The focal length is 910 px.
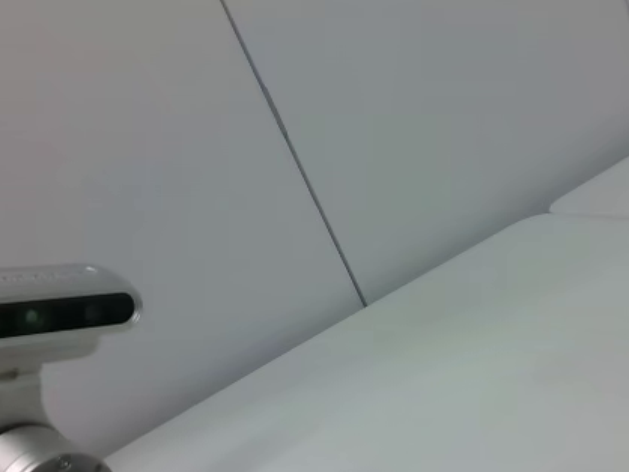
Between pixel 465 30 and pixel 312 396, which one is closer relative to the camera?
pixel 312 396

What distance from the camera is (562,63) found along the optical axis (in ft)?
3.06

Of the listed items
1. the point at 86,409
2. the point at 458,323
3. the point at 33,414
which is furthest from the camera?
the point at 86,409

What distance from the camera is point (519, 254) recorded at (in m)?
0.82

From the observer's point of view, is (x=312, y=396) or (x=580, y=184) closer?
(x=312, y=396)

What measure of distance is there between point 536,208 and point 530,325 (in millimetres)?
305

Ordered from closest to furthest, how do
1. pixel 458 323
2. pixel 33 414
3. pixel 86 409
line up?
pixel 33 414
pixel 458 323
pixel 86 409

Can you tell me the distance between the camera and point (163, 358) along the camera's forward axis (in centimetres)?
85.7

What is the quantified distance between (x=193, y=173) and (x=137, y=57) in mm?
111

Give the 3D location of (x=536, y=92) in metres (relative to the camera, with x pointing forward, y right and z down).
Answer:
(0.930, 0.224, -0.145)

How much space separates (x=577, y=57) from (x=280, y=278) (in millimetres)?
377

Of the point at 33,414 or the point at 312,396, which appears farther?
the point at 312,396

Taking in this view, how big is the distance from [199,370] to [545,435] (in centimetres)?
43.3

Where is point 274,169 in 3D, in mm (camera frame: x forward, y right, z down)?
(864, -37, -63)

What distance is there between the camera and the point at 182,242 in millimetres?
848

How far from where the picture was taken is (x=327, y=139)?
0.88 meters

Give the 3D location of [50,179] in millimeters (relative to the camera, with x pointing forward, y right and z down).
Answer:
(804, -229, -48)

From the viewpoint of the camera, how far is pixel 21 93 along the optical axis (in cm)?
78.7

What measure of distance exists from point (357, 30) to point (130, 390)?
15.69 inches

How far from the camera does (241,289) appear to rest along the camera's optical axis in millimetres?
872

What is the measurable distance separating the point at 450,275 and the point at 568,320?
22.3 cm

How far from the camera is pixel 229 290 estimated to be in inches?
34.17

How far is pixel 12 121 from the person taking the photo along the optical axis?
0.79m
